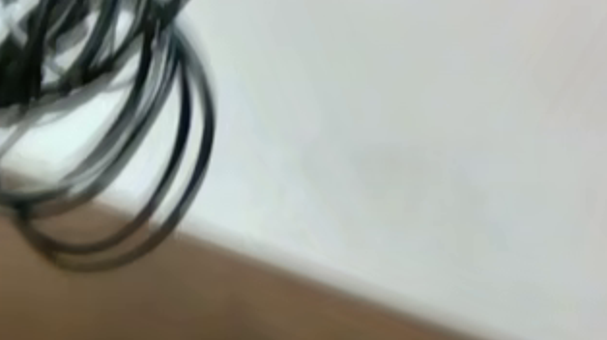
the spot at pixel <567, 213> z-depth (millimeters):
579
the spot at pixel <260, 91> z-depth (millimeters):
647
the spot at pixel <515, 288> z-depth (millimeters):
605
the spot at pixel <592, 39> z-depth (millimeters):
550
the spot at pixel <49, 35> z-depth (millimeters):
213
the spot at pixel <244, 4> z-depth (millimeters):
636
